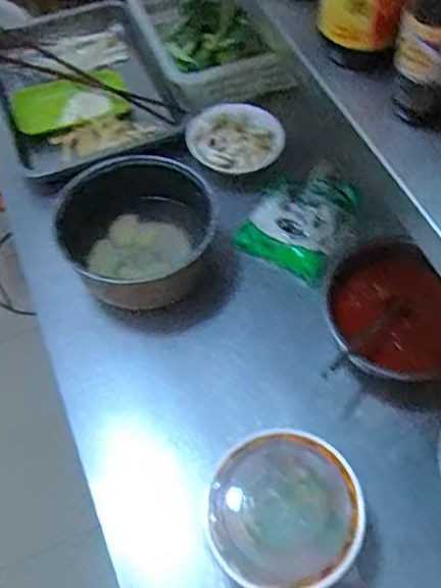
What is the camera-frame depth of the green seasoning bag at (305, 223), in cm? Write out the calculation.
Opposite edges: (336, 169), (273, 264)
Actual size across the line of sight: about 17.0 cm
Size in the image = sqrt((336 - 273)^2 + (264 - 169)^2) = 114 px
Focal length: about 590 px
Distance = focal length * actual size / size in the image = 590 * 17.0 / 114 = 88.0 cm
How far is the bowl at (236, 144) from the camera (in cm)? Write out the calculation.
Opposite edges: (184, 139), (286, 139)
Actual size across the line of sight: about 16.0 cm
Size in the image = 286 - 184 = 102 px
Distance = focal length * actual size / size in the image = 590 * 16.0 / 102 = 92.5 cm
